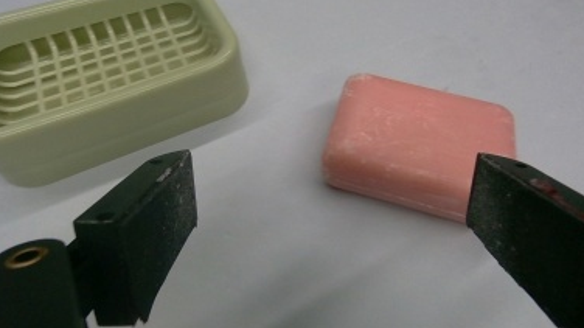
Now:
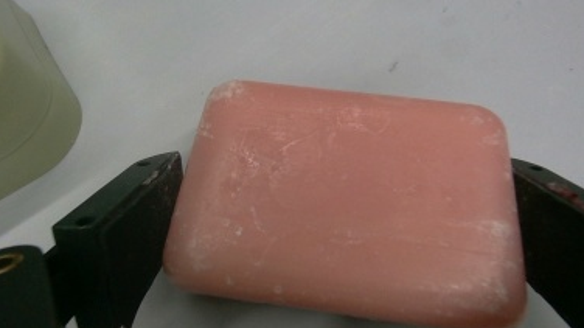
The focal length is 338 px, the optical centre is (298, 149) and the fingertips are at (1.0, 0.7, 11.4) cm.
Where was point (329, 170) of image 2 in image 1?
[417, 120]
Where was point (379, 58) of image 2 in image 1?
[437, 83]
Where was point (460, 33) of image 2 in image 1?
[490, 76]
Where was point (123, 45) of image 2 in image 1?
[273, 53]
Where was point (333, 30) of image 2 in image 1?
[407, 62]
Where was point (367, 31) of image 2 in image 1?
[429, 67]
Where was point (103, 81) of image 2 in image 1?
[261, 72]
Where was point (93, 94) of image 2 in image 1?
[255, 78]
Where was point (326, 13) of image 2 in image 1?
[404, 52]
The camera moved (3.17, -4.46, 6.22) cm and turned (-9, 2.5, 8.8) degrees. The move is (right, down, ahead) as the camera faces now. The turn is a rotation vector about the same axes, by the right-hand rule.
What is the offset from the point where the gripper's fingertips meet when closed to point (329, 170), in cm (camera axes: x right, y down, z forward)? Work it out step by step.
Match in image 1: (417, 120)
Lens distortion: small
Without the rotation = (417, 120) rotated by (9, -2.5, -8.8) degrees = (394, 49)
Shift in y = 49 - 170 = -121 px
Pixels from centre = 49 - 149 = -100 px
Depth = (focal length * move down - pixels from centre * move ahead) / shift = (338 * (-4.46) - (-100) * 6.22) / (-121) = (-1507.48 - (-622)) / (-121) = -885.48 / (-121) = 7.3 cm
Right of the camera = (x - centre x) * depth / focal length = (329 - 298) * 7.3 / 338 = 0.7 cm
Down from the camera = (y - centre y) * depth / focal length = (170 - 149) * 7.3 / 338 = 0.5 cm
Offset = (right, down, depth) - fingertips = (0.7, 0.5, 7.3) - (1.0, 0.7, 11.4) = (-0.3, -0.2, -4.1) cm
Between the fingers? maybe
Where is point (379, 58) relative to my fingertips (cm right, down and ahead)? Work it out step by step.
Match in image 1: (437, 83)
Lens distortion: small
Without the rotation = (437, 83) rotated by (9, -2.5, -8.8) degrees = (410, 7)
Shift in y = 7 - 58 = -51 px
Pixels from centre = 7 - 149 = -142 px
Depth = (focal length * move down - pixels from centre * move ahead) / shift = (338 * (-4.46) - (-142) * 6.22) / (-51) = (-1507.48 - (-883.24)) / (-51) = -624.24 / (-51) = 12.2 cm
Right of the camera = (x - centre x) * depth / focal length = (379 - 298) * 12.2 / 338 = 2.9 cm
Down from the camera = (y - centre y) * depth / focal length = (58 - 149) * 12.2 / 338 = -3.3 cm
Offset = (right, down, depth) - fingertips = (2.9, -3.3, 12.2) - (1.0, 0.7, 11.4) = (1.9, -4.0, 0.8) cm
Between the fingers? no
